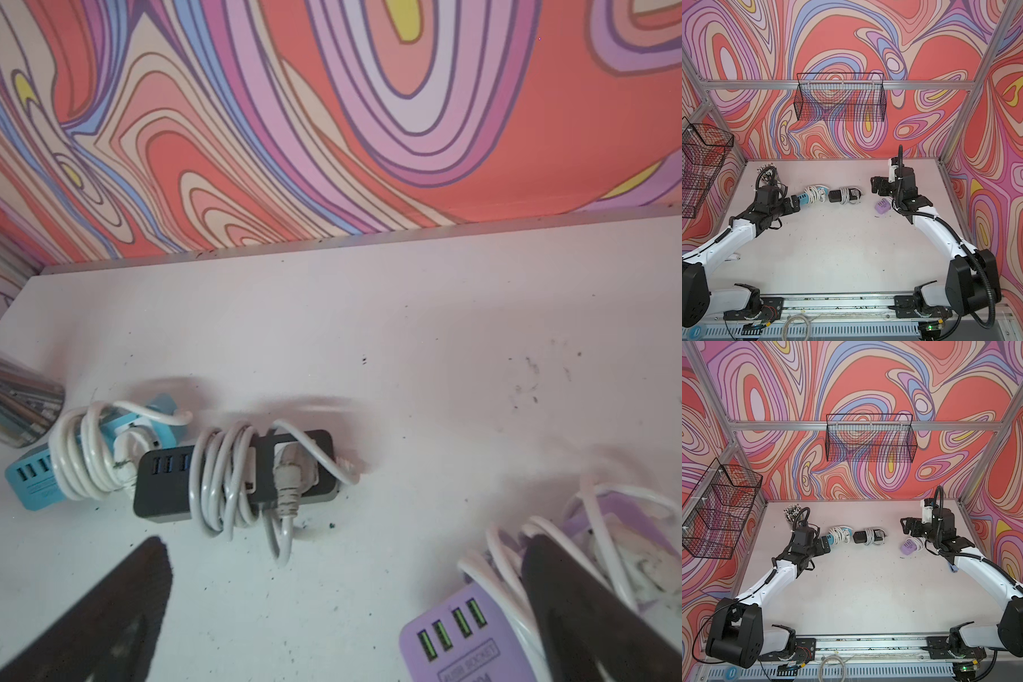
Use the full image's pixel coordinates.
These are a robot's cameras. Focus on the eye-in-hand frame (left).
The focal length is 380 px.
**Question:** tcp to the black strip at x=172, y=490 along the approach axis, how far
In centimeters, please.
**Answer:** 15.6 cm

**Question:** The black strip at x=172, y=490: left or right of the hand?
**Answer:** Left

